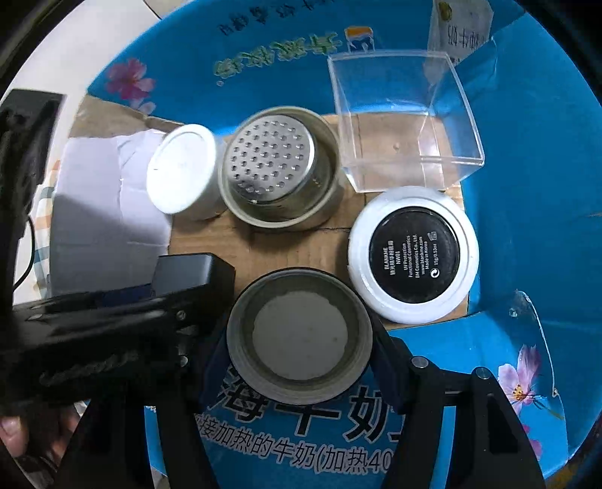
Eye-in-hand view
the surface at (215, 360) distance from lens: 8.8 cm
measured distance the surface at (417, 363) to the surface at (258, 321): 7.5 cm
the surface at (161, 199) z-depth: 16.0 cm
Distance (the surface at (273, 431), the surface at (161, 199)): 18.1 cm
